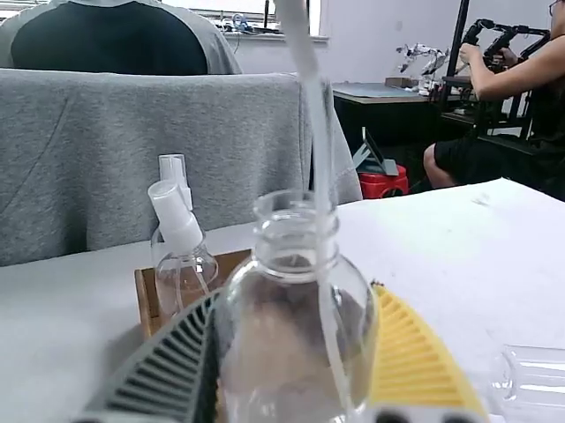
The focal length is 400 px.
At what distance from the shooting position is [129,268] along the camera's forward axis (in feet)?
1.60

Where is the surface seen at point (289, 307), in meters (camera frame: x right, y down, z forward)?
(0.002, 0.023, 0.098)

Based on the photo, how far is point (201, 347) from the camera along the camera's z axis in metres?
0.10

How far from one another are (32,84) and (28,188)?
12.6cm

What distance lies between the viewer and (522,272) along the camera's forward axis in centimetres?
46.9

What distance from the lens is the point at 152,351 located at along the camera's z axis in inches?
3.78

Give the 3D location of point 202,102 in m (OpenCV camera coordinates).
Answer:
(-0.104, -0.147, 0.517)

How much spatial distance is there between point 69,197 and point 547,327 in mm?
547

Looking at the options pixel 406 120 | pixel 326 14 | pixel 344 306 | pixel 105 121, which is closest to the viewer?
pixel 344 306

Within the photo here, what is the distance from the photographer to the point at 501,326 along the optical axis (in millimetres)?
392

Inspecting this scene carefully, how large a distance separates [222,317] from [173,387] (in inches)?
0.95

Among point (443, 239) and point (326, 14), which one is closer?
point (443, 239)

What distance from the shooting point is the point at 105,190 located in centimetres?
50.8

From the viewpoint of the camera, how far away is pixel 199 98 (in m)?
0.51

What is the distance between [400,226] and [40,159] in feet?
1.59

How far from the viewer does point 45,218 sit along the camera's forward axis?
1.637ft

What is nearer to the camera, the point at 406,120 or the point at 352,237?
the point at 352,237
